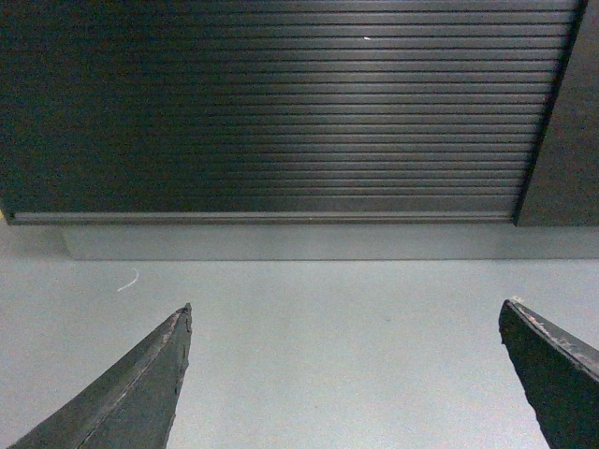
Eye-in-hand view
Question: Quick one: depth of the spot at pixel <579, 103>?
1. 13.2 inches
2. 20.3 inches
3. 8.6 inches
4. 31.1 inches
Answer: 4. 31.1 inches

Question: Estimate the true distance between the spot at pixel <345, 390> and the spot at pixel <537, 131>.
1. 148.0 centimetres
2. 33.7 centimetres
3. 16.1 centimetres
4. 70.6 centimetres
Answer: 4. 70.6 centimetres

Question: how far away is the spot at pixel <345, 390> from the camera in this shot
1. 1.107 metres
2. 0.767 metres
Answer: 2. 0.767 metres

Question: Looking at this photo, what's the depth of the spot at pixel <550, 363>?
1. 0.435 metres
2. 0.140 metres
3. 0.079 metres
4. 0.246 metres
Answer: 3. 0.079 metres

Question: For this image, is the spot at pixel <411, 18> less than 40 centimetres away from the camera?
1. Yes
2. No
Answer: 2. No

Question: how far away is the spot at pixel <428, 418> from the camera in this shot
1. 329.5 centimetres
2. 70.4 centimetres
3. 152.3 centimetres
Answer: 2. 70.4 centimetres

